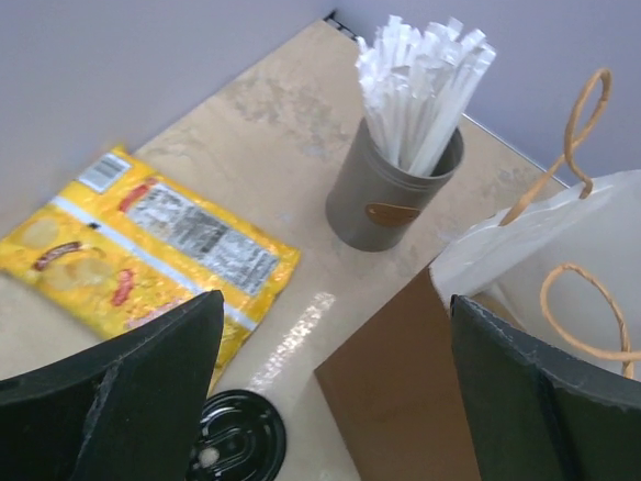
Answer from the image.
So is the black lid left of the fingers, or right of them?
I'd say left.
how far is the yellow snack packet in front of gripper along the direction its pointing
Measure in centimetres.
It's 18.3 cm.
Forward distance along the approach axis, fingertips to the black lid? Measure in centimetres.
Roughly 2.2 cm ahead of the tips.
Which way, and how far, should the hand shift sideways to be centered on the yellow snack packet? Measure in centimetres.
20.9 cm left to line up with the yellow snack packet.
